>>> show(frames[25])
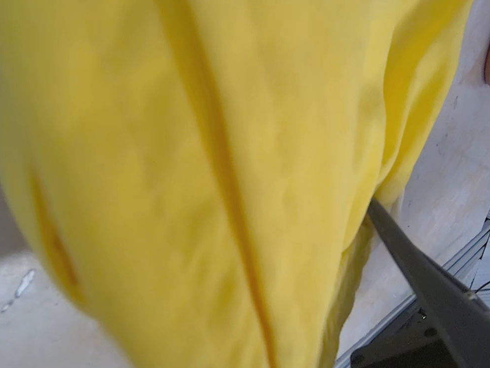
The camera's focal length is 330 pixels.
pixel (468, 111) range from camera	36.1 centimetres
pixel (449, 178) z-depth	40.0 centimetres
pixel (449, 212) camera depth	46.0 centimetres
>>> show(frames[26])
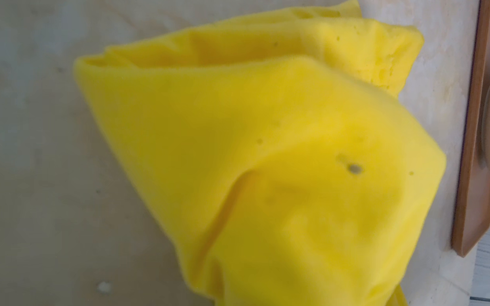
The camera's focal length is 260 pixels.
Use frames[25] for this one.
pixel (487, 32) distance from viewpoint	32.2 centimetres
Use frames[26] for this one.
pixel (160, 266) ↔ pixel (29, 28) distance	7.2 centimetres
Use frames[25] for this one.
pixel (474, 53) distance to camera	32.0 centimetres
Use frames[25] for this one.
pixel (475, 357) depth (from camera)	11.4 centimetres
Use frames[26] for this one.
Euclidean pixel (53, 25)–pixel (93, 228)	5.1 centimetres
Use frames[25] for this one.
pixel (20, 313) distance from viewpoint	10.8 centimetres
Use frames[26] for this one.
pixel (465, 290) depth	46.8 centimetres
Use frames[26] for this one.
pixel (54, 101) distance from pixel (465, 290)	67.7 centimetres
